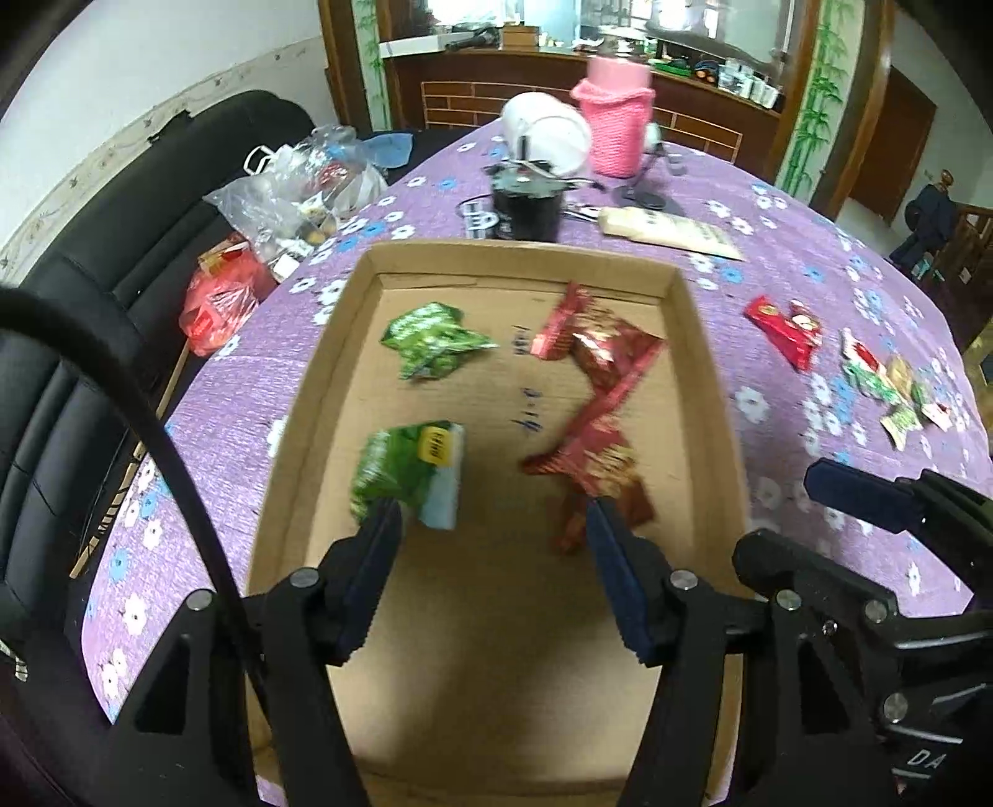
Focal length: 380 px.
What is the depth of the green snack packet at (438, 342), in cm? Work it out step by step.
Physical span: about 3.8 cm
Opposite edges: (419, 308), (453, 370)
Span in pixels = sqrt((453 - 419)^2 + (370 - 308)^2) = 71 px
Depth = focal length * physical span / span in pixels = 380 * 3.8 / 71 = 20.3 cm
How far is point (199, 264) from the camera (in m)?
0.627
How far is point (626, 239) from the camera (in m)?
0.293
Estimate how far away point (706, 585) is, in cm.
7.2
